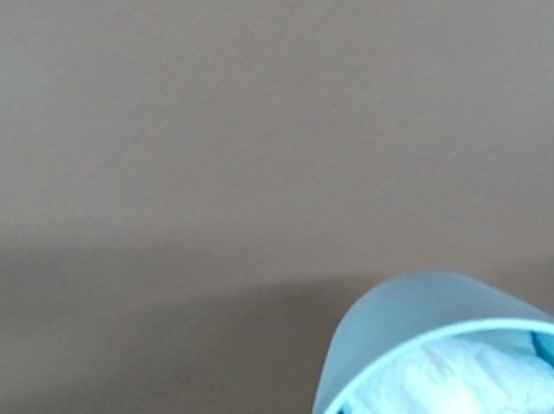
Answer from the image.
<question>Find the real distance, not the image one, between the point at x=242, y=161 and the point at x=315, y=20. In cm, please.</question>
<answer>5.8</answer>
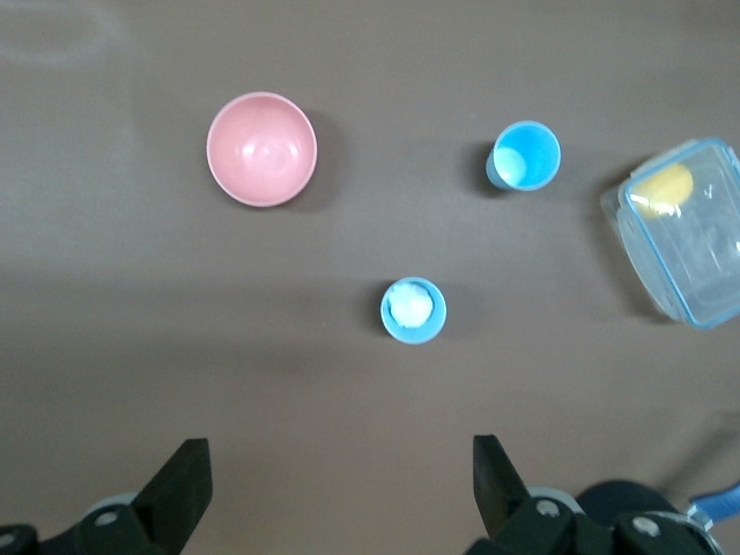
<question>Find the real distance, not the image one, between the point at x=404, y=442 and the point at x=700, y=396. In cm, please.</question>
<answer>40.9</answer>
